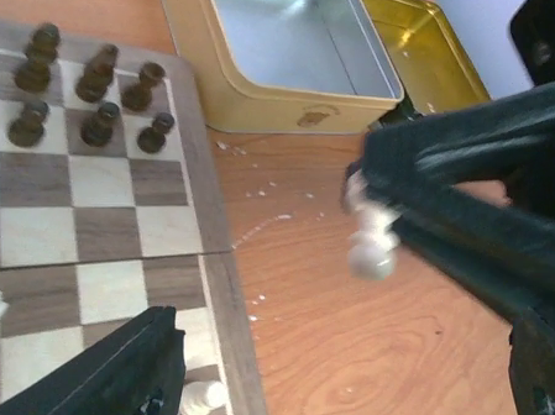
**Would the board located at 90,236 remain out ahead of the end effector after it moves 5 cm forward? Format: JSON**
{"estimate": true}

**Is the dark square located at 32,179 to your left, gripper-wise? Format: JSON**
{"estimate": true}

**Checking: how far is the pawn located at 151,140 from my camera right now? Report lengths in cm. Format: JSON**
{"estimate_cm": 27.3}

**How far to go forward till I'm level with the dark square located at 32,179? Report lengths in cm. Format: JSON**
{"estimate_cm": 13.3}

